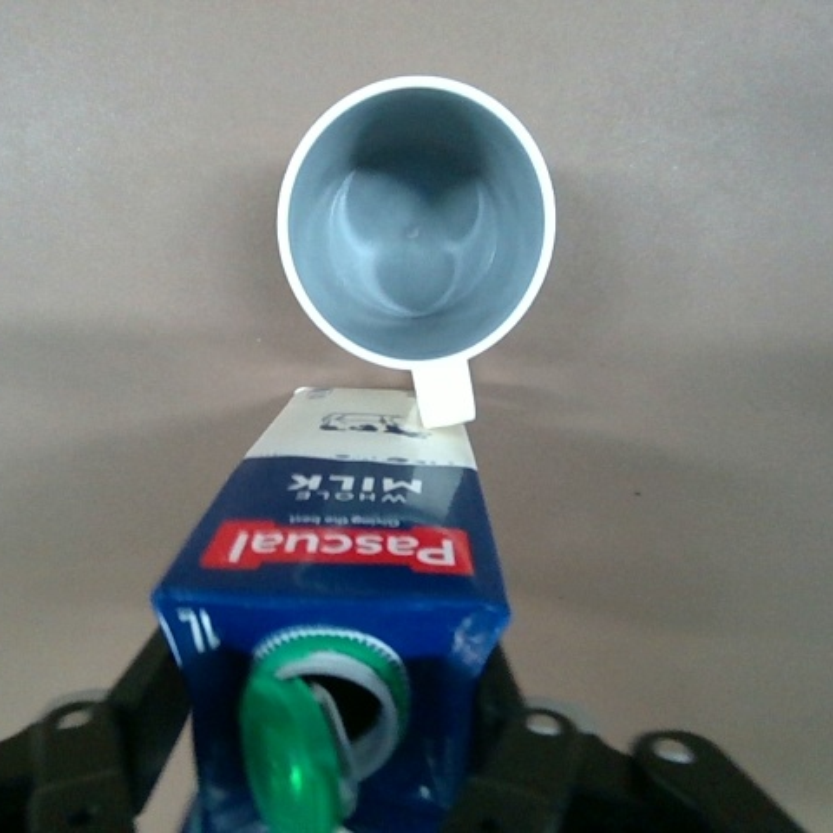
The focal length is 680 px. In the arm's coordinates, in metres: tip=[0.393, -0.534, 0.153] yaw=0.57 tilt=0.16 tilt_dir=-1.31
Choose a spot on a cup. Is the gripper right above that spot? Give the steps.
Cup: at (417, 224)
Going straight down, the gripper lands at: (327, 678)
Gap right in the picture ≈ 0.026 m
Gap up in the picture ≈ 0.113 m
Picture right, in the arm's axes = (cos(yaw), sin(yaw)) = (cos(0.57), sin(0.57)) = (0.842, 0.540)
Picture up, in the arm's axes = (-sin(yaw), cos(yaw)) = (-0.540, 0.842)
Move = gap right · picture right + gap up · picture up = 0.026 · (0.842, 0.540) + 0.113 · (-0.540, 0.842) = (-0.039, 0.109) m
Goal = tip + move = (0.393, -0.534) + (-0.039, 0.109) = (0.354, -0.425) m
Distance to move = √((-0.039)² + 0.109²) = 0.116 m
Lined up (within 0.02 m)? 0.116 ≥ 0.02, so no
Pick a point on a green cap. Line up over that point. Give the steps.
Green cap: at (304, 767)
Going straight down, the gripper lands at: (327, 678)
Gap right in the picture ≈ 0.001 m
Gap up in the picture ≈ 0.013 m (measured in the arm's xy plane; from this camera angle, the point appears below the landing spot)
Picture right, in the arm's axes = (cos(yaw), sin(yaw)) = (cos(0.57), sin(0.57)) = (0.842, 0.540)
Picture up, in the arm's axes = (-sin(yaw), cos(yaw)) = (-0.540, 0.842)
Move = gap right · picture right + gap up · picture up = 0.001 · (0.842, 0.540) + 0.013 · (-0.540, 0.842) = (-0.006, 0.011) m
Goal = tip + move = (0.393, -0.534) + (-0.006, 0.011) = (0.387, -0.523) m
Distance to move = √((-0.006)² + 0.011²) = 0.013 m
Lined up before moving (within 0.02 m)? 0.013 < 0.02, so yes
